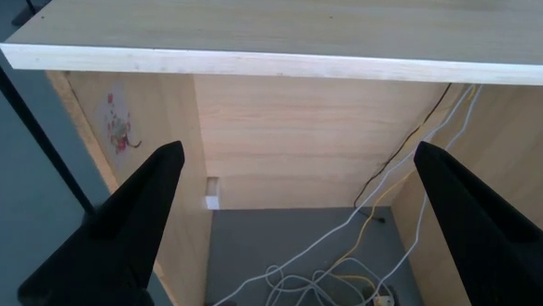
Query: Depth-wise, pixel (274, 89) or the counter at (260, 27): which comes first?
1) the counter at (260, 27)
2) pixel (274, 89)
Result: 1
